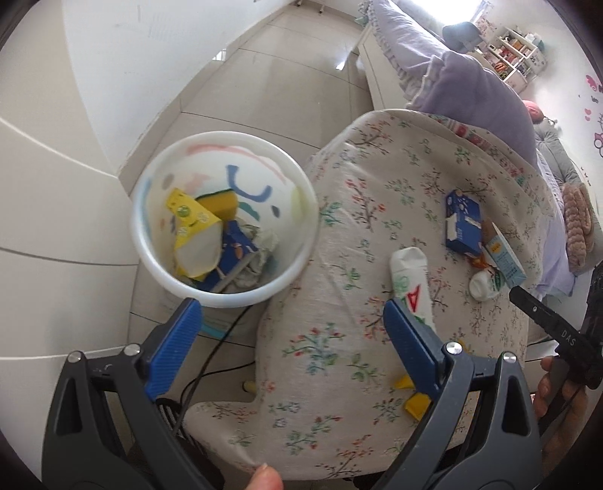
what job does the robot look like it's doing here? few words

clearing trash into a bin

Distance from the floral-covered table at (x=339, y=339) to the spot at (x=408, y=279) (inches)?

3.3 inches

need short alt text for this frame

Two grippers over a bin and a floral cloth in a bedroom

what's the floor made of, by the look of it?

glossy tiles

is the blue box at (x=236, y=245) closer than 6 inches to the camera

No

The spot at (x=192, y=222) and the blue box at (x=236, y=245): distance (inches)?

3.4 inches

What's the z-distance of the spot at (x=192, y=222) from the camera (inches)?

9.7 inches

